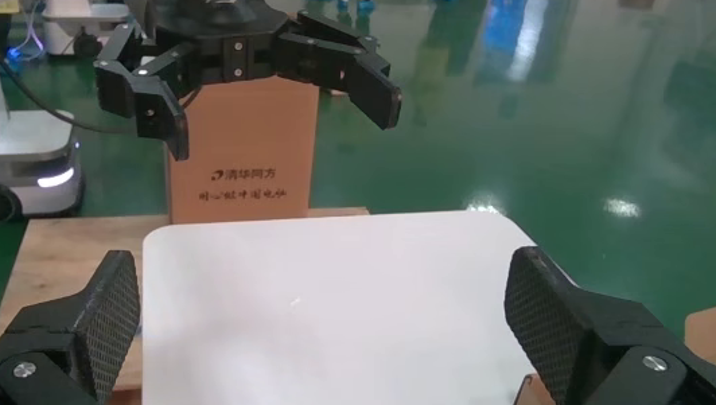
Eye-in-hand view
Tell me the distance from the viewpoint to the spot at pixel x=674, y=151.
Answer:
9.8 feet.
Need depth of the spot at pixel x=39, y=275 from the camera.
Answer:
5.3 feet.
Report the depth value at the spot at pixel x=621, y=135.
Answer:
10.2 feet.
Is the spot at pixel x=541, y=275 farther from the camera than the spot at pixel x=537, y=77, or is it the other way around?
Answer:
The spot at pixel x=537, y=77.
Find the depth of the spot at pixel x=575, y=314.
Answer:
0.4 feet.
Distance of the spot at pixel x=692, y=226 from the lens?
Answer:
7.9 feet.
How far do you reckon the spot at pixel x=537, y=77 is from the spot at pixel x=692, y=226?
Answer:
5.3 feet.
